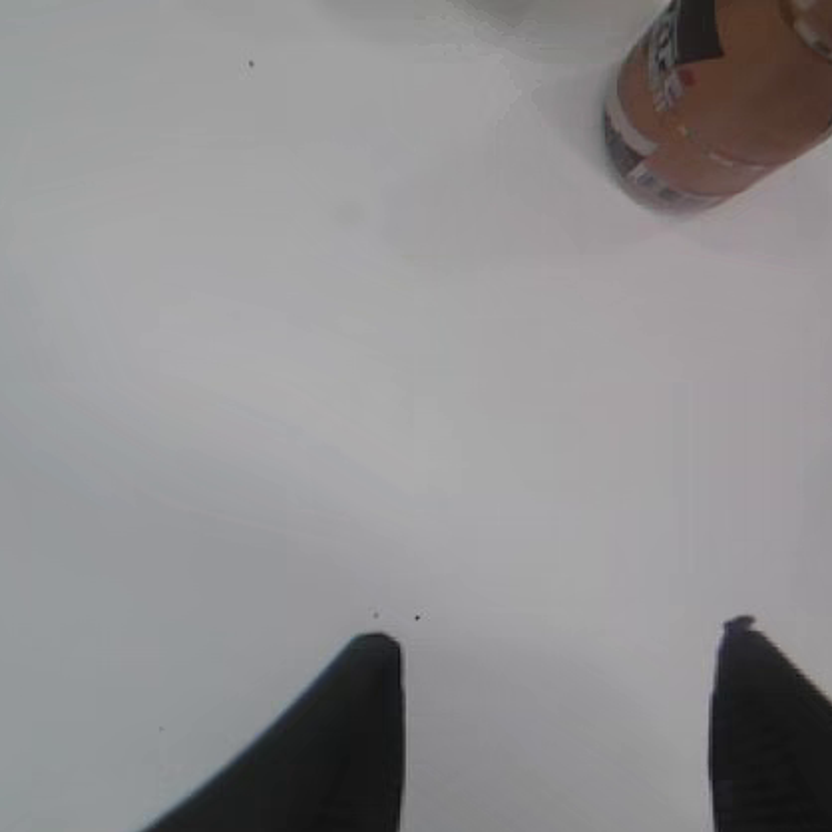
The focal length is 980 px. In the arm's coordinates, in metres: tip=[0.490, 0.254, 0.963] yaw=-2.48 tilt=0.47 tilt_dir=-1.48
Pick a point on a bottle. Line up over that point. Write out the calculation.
Bottle: pixel (729, 88)
Where the gripper would land: (387, 561)
Error right in the image: about 0.075 m
Error up in the image: about 0.125 m
Image right, in the arm's axes = (cos(yaw), sin(yaw)) = (cos(-2.48), sin(-2.48)) = (-0.789, -0.614)
Image up, in the arm's axes = (-sin(yaw), cos(yaw)) = (0.614, -0.789)
Move = error right * image right + error up * image up = 0.075 * (-0.789, -0.614) + 0.125 * (0.614, -0.789) = (0.018, -0.145) m
Target = tip + move = (0.490, 0.254) + (0.018, -0.145) = (0.508, 0.109) m
Length of the move = sqrt(0.018^2 + (-0.145)^2) = 0.146 m
Lined up before moving (within 0.02 m)? 0.146 >= 0.02, so no
